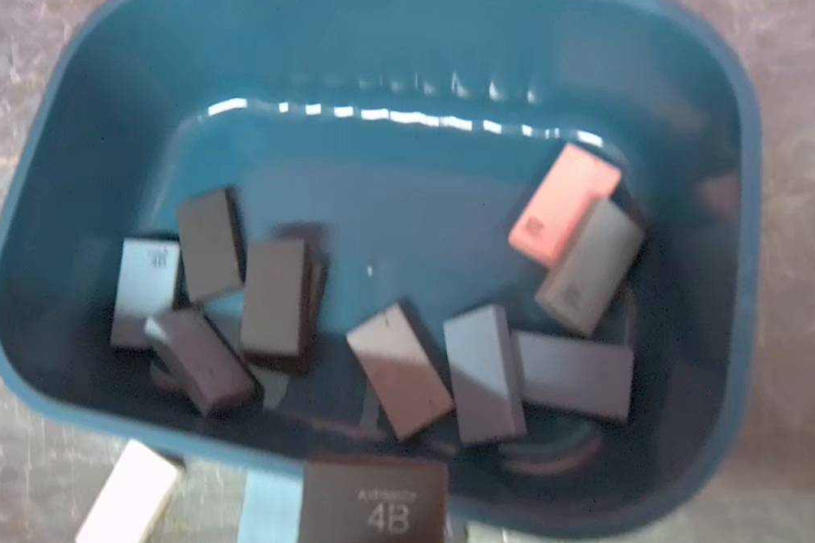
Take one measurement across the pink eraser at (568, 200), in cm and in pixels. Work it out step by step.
Real size ≈ 4.7 cm
Opposite edges: (532, 257), (596, 157)
Size in the image = √((596 - 532)² + (257 - 157)²) = 119 px
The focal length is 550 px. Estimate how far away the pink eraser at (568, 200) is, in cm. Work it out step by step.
Distance = focal length × real size / size in the image = 550 × 4.7 / 119 = 21.7 cm
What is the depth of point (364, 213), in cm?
24.3
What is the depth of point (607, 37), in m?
0.190
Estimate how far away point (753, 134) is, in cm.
15.9
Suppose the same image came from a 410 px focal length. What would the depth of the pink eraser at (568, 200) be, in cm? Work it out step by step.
Distance = focal length × real size / size in the image = 410 × 4.7 / 119 = 16.2 cm
